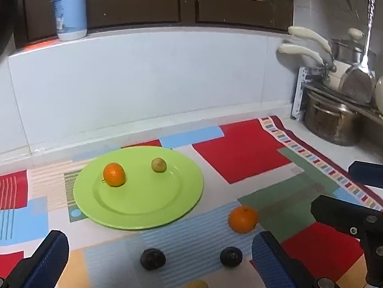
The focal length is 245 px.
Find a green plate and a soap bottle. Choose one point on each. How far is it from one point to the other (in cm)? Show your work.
Green plate: pixel (139, 202), depth: about 38.6 cm
Soap bottle: pixel (69, 2), depth: about 34.1 cm
Gap across the image: about 37.0 cm
Depth gap = 38.6 - 34.1 = 4.5 cm
Total distance = sqrt(gap across the image^2 + depth gap^2) = sqrt(37.0^2 + 4.5^2) = 37.3 cm
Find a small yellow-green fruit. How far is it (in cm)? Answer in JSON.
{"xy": [158, 164], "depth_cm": 43.9}
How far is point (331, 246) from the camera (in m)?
0.286
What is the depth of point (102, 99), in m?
0.462
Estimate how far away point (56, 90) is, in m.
0.414
